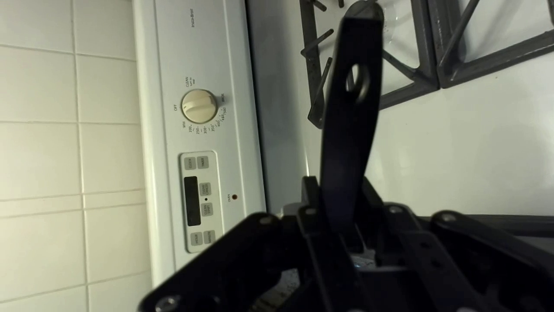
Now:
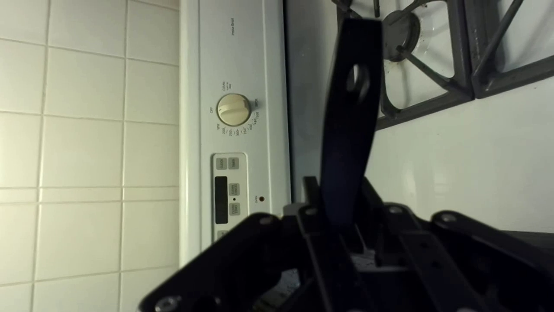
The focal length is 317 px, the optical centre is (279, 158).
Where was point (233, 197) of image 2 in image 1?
[205, 197]
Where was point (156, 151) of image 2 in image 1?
[117, 153]
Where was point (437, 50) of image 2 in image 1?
[401, 40]
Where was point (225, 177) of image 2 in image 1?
[194, 177]
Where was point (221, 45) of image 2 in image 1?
[182, 38]
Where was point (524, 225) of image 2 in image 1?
[489, 209]
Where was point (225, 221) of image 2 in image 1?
[197, 222]
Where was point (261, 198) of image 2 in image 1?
[234, 196]
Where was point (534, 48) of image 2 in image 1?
[492, 38]
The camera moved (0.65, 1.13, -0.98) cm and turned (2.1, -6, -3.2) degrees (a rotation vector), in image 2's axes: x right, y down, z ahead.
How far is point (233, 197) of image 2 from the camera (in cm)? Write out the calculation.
In image 1: (205, 197)
Lens distortion: small
With the camera's turn undone = (205, 197) rotated by (-2.1, 6, 3.2) degrees = (237, 205)
Disparity in y = 205 - 197 = 8 px, too small to triangulate
Estimated depth ~ 52.4 cm
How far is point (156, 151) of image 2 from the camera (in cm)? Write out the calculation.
In image 1: (117, 153)
Lens distortion: small
With the camera's turn undone = (117, 153) rotated by (-2.1, 6, 3.2) degrees = (157, 157)
Disparity in y = 157 - 151 = 6 px, too small to triangulate
Estimated depth ~ 61.2 cm
